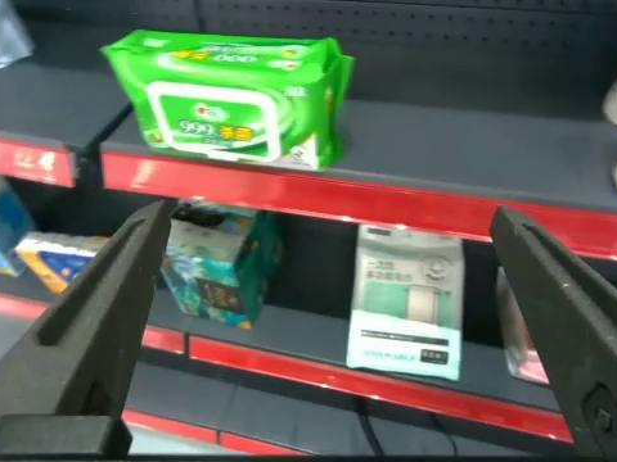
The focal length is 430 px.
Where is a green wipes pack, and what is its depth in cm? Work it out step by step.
Location: (225, 96)
Endpoints: (128, 95), (340, 105)
Span in pixels = √((340 − 128)² + (105 − 95)²) = 212 px
Real span ≈ 17.8 cm
Distance from the camera = focal length × real span / span in pixels = 430 × 17.8 / 212 = 36.1 cm
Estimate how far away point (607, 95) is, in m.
0.471
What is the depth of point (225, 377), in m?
0.950
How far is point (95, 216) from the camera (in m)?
0.838
